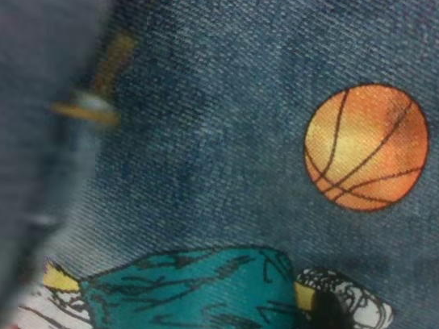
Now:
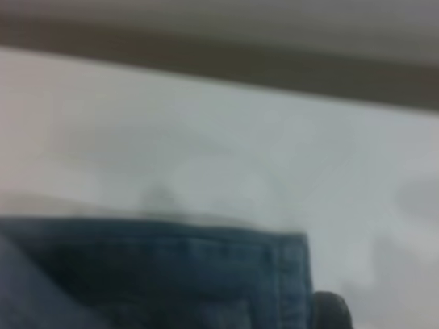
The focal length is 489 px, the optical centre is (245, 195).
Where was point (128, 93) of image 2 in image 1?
out of view
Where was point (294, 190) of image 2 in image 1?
out of view
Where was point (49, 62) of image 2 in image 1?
out of view
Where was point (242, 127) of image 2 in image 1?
out of view
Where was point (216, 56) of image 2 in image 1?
out of view
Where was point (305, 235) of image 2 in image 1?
out of view
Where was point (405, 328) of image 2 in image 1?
out of view
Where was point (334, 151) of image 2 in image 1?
out of view
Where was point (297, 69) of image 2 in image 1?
out of view
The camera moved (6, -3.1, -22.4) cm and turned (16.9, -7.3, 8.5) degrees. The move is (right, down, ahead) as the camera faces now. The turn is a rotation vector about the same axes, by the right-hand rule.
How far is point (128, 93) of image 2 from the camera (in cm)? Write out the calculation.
Same point in image 1: out of view, so can't triangulate
Estimated depth ≈ 38.8 cm
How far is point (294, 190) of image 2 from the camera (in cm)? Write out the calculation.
Same point in image 1: out of view, so can't triangulate
Estimated depth ≈ 35.5 cm
